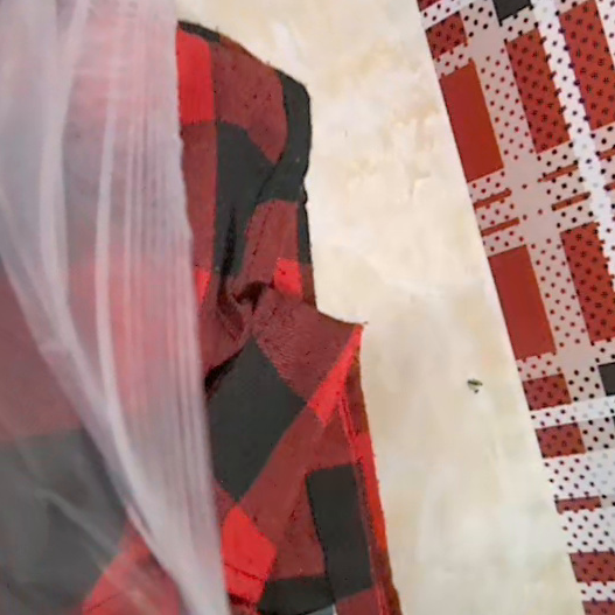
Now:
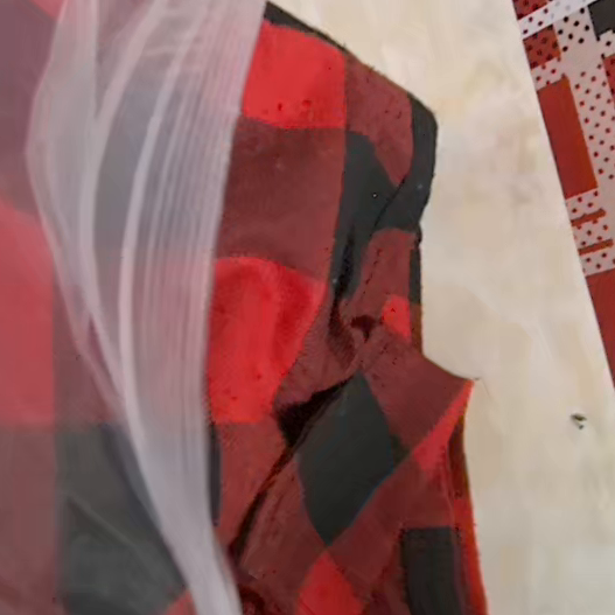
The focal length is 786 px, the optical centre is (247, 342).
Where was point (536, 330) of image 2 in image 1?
[431, 299]
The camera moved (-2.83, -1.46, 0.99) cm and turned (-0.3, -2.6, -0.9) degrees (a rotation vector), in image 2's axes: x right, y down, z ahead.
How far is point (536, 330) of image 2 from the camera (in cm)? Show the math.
Match in image 1: (431, 299)
Lens distortion: small
Corrected for the turn = (431, 299) rotated by (0.3, 2.6, 0.9) degrees = (470, 298)
Shift in x = 470 − 536 = -66 px
Pixels from centre = 470 − 247 = 223 px
Depth = (focal length × move right − pixels from centre × move ahead) ÷ shift = (786 × (-2.83) − 223 × 0.99) ÷ (-66) = (-2224.38 − 220.77) ÷ (-66) = -2445.15 ÷ (-66) = 37.0 cm
